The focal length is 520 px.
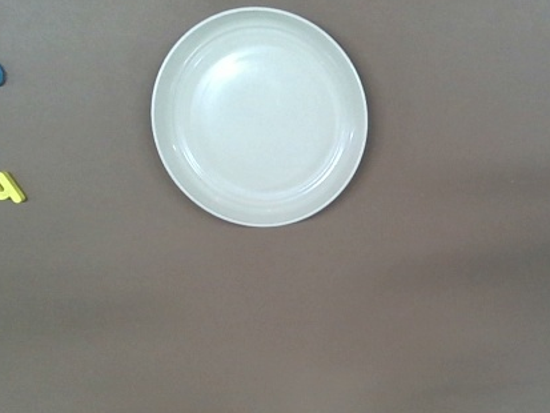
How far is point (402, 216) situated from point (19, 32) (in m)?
0.40

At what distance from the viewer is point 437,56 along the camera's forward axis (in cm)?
48.2

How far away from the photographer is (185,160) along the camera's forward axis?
0.51 metres

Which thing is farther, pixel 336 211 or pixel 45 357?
pixel 45 357

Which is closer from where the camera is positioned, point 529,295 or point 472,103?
point 472,103

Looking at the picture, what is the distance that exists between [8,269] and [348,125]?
38.7 centimetres

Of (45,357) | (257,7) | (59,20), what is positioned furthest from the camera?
(45,357)

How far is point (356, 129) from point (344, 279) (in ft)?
0.53

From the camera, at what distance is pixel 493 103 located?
48.7 cm

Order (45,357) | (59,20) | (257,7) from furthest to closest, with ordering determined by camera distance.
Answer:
(45,357) > (59,20) > (257,7)

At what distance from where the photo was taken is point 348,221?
1.734ft

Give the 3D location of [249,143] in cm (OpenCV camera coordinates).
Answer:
(-2.3, -6.0, 51.1)

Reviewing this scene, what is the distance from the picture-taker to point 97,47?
507 millimetres

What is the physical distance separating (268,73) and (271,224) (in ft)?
0.47

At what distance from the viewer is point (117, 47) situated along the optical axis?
50.5cm

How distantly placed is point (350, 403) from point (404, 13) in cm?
42.2

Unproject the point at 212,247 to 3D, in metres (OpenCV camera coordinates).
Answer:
(-0.064, 0.043, 0.547)

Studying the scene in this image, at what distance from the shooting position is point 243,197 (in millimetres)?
520

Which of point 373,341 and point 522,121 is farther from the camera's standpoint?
point 373,341

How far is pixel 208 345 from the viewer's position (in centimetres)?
57.7

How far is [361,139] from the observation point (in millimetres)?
486

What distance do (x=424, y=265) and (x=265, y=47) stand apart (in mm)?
270

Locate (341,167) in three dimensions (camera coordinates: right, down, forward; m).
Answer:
(0.065, -0.038, 0.500)
